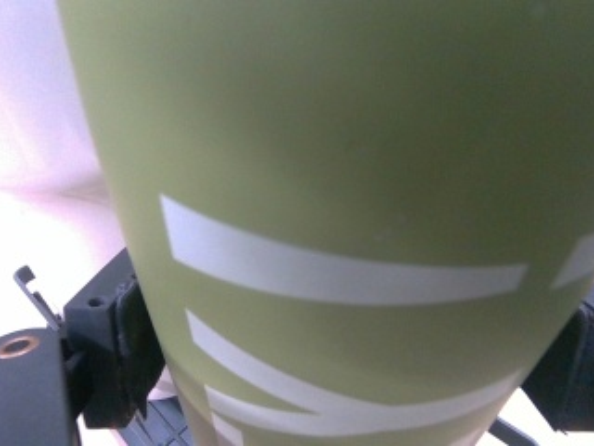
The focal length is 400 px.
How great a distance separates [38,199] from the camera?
0.12 metres

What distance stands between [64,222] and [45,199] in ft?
0.04

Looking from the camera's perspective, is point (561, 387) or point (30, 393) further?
point (561, 387)

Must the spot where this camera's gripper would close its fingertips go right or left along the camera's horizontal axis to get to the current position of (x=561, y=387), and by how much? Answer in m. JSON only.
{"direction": "right", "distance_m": 0.041}

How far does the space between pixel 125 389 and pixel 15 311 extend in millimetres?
309

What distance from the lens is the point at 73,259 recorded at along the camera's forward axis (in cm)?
13.9

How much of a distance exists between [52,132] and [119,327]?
0.206 feet

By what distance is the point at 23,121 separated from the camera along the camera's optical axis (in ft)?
0.32

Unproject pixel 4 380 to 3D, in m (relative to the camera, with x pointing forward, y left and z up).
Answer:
(0.054, 0.040, -0.021)

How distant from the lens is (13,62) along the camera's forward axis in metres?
0.09

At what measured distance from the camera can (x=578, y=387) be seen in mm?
70

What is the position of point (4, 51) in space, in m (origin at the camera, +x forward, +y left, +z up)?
(0.089, 0.066, 0.039)

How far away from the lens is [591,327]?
0.07 meters

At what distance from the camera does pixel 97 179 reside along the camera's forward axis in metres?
0.11

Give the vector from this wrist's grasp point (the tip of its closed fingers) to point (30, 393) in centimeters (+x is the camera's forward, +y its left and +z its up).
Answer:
(-6.0, 4.2, -1.6)

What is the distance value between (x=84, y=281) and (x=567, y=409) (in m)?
0.15

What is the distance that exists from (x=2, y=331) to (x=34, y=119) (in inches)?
10.72

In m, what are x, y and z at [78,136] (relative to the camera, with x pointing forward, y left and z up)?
(0.104, 0.057, 0.023)

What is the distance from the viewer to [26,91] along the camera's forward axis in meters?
0.09

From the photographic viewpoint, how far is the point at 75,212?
0.412ft
